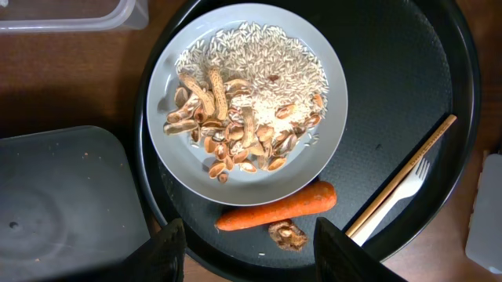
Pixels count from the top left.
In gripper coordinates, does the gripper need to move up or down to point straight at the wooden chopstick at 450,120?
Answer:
down
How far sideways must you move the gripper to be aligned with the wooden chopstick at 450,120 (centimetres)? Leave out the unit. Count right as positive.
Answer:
+23.0
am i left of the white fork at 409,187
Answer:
yes
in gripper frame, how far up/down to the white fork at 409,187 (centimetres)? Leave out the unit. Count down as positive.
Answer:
+11.0
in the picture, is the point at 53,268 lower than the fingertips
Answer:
yes
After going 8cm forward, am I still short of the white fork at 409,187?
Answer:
yes
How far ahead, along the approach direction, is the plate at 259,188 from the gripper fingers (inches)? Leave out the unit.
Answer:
5.9
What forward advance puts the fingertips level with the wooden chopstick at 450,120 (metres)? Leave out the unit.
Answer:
0.202
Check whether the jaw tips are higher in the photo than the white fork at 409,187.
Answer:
no
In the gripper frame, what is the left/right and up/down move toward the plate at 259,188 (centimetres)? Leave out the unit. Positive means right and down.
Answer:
(+0.9, +9.1)
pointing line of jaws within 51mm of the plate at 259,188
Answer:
no
